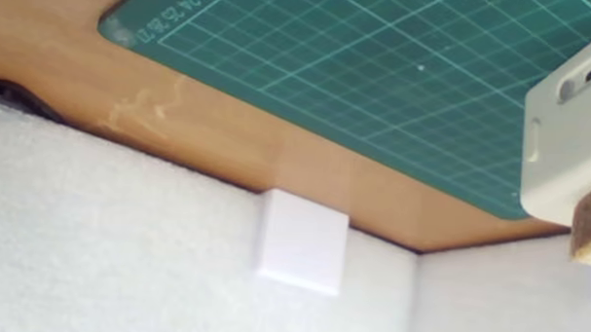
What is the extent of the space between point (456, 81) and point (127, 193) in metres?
0.237

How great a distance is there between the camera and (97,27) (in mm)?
353

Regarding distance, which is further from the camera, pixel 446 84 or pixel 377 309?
pixel 377 309

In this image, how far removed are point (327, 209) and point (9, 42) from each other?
24.7 centimetres

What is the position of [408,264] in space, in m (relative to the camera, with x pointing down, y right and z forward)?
(0.082, 0.093, 0.595)

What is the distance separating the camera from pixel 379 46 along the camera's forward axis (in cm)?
32.5

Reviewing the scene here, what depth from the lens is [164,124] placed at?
44.9cm

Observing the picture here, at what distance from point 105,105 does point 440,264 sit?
290 mm

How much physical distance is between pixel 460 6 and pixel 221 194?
10.63 inches

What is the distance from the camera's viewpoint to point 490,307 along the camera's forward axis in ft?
1.728

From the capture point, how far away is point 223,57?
1.179 feet

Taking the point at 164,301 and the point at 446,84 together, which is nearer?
the point at 446,84

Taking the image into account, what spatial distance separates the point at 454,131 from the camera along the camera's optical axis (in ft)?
1.275

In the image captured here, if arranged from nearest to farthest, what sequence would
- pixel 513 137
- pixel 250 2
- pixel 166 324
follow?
1. pixel 250 2
2. pixel 513 137
3. pixel 166 324

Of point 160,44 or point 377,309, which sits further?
point 377,309

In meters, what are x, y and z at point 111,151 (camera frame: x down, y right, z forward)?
(-0.009, -0.116, 0.479)

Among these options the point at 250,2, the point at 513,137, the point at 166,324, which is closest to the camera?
the point at 250,2

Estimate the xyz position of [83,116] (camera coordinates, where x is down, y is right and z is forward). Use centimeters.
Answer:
(-3.0, -12.8, 45.9)

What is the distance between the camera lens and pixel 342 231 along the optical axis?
21.64 inches

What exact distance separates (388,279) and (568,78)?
31.1cm

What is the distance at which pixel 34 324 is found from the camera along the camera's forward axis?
43.7 cm

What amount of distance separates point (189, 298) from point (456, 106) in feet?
0.752

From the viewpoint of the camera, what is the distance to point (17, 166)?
0.450m
